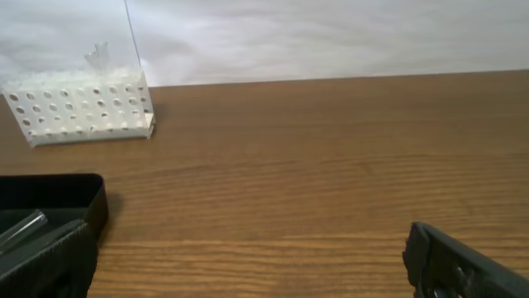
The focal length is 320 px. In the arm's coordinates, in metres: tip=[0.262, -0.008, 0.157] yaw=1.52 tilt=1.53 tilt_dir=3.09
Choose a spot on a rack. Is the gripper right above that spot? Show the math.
Rack: pixel (79, 108)
Spot straight below the gripper: below the picture
Error right in the picture ≈ -0.249 m
Error up in the picture ≈ 0.337 m
Picture right, in the arm's axes = (cos(yaw), sin(yaw)) = (cos(1.52), sin(1.52)) = (0.051, 0.999)
Picture up, in the arm's axes = (-sin(yaw), cos(yaw)) = (-0.999, 0.051)
Move = error right × picture right + error up × picture up = -0.249 × (0.051, 0.999) + 0.337 × (-0.999, 0.051) = (-0.349, -0.232) m
Goal = tip + move = (0.262, -0.008) + (-0.349, -0.232) = (-0.087, -0.240) m
Length of the move = √((-0.349)² + (-0.232)²) = 0.419 m
Lined up (within 0.02 m)? 0.419 ≥ 0.02, so no
